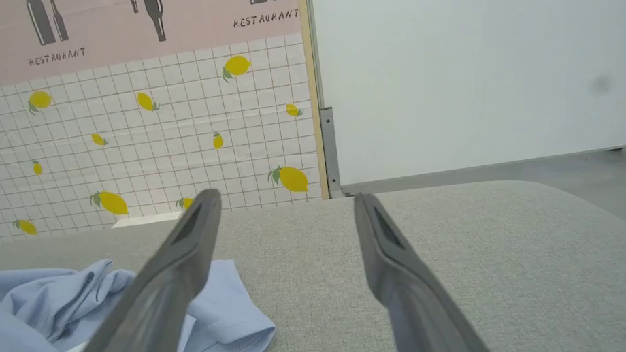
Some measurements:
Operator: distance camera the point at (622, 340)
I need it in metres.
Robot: The distance between the lens and the point at (622, 340) is 0.262 metres.
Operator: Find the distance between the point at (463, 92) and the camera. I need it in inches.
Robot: In camera coordinates, the point at (463, 92) has a depth of 44.9 inches.
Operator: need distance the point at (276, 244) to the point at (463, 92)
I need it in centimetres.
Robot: Between the point at (276, 244) and the point at (463, 92), the distance is 97.4 centimetres.
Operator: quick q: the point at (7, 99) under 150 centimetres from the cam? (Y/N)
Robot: Y
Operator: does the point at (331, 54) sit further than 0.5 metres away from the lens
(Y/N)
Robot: Y
